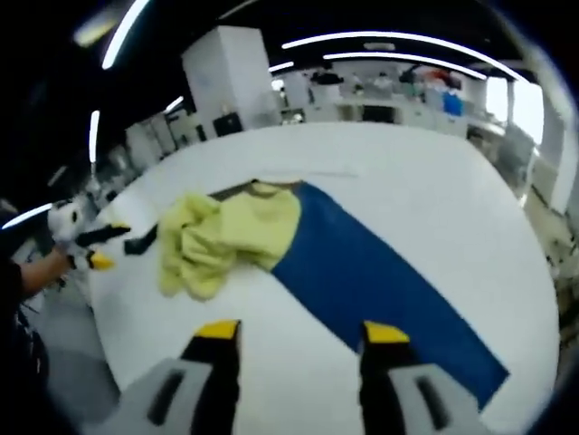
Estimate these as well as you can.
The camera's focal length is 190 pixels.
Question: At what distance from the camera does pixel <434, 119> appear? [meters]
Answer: It's 1.362 meters away.

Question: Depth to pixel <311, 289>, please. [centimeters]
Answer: It's roughly 20.7 centimeters from the lens.

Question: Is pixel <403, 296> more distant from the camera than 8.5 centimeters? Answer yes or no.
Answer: Yes

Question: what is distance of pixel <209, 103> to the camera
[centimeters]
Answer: Approximately 223.8 centimeters.

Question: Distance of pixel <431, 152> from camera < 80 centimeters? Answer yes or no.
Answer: Yes

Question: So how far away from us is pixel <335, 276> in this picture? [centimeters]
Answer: Approximately 21.4 centimeters.

